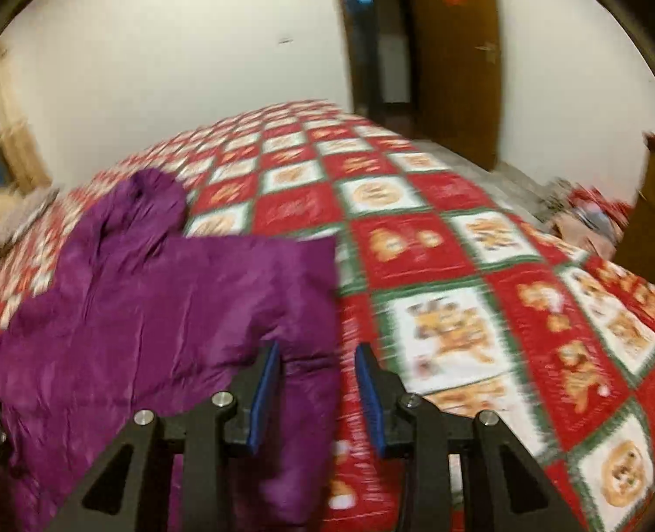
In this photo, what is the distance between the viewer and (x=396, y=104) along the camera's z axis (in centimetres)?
335.5

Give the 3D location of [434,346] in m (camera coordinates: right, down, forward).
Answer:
(0.071, 0.052, 0.160)

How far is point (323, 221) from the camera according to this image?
0.912ft

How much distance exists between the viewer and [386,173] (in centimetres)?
35.1

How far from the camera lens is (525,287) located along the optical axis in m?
0.184

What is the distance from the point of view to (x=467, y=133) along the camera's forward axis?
180.2 centimetres

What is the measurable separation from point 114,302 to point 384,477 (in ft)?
0.892

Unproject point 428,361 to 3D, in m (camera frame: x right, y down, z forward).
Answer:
(0.065, 0.060, 0.153)

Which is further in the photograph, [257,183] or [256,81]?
[256,81]

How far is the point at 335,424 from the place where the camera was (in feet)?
0.425

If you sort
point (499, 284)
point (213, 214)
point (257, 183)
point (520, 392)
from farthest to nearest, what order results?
point (257, 183)
point (213, 214)
point (499, 284)
point (520, 392)

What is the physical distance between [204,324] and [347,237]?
15.1 centimetres

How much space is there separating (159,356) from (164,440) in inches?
4.68

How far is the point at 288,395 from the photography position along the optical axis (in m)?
0.137

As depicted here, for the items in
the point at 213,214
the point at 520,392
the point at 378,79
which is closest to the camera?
the point at 520,392

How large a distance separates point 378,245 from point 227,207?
212 millimetres

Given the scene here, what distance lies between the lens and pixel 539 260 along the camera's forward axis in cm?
20.6

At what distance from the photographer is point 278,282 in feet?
0.590

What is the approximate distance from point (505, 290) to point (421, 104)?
8.961 ft

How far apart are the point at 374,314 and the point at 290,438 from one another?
10.2 centimetres

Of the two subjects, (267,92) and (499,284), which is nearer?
(499,284)

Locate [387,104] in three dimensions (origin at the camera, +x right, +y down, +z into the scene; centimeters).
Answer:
(90.8, -238.7, 335.8)

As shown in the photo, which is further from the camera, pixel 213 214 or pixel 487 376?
pixel 213 214
